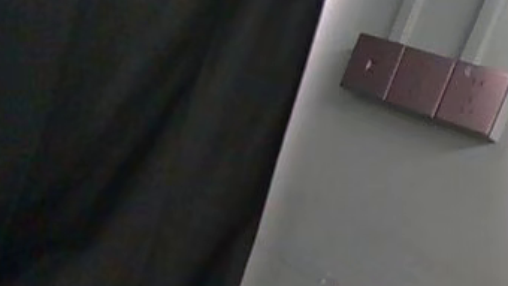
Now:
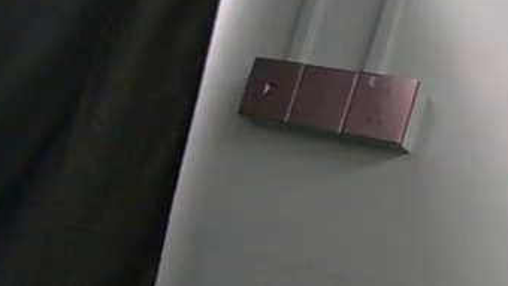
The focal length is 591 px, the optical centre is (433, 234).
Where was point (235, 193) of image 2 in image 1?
[330, 160]
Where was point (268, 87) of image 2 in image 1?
[369, 64]
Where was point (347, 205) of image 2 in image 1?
[432, 185]
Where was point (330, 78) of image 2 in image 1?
[428, 64]
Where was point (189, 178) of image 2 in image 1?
[290, 142]
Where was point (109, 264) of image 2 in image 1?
[219, 215]
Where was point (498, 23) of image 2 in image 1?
out of view
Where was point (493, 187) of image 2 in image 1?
out of view
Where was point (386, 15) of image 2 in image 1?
[487, 5]
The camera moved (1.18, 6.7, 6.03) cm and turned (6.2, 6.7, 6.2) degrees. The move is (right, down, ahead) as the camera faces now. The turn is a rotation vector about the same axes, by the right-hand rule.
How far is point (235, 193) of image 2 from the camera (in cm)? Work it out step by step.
In image 1: (330, 160)
Lens distortion: small
Corrected for the turn = (330, 160) rotated by (-6.2, -6.7, -6.2) degrees = (254, 239)
Parallax in y = 239 - 193 = 46 px
Pixels from centre = 239 - 234 = 5 px
Depth = (focal length · move down - pixels from centre · move ahead) / parallax = (591 · 6.7 - 5 · 6.03) / 46 = (3959.7 - 30.15) / 46 = 3929.55 / 46 = 85.4 cm
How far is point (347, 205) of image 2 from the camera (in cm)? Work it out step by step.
In image 1: (432, 185)
Lens distortion: small
Corrected for the turn = (432, 185) rotated by (-6.2, -6.7, -6.2) degrees = (361, 253)
Parallax in y = 253 - 205 = 48 px
Pixels from centre = 253 - 234 = 19 px
Depth = (focal length · move down - pixels from centre · move ahead) / parallax = (591 · 6.7 - 19 · 6.03) / 48 = (3959.7 - 114.57) / 48 = 3845.13 / 48 = 80.1 cm
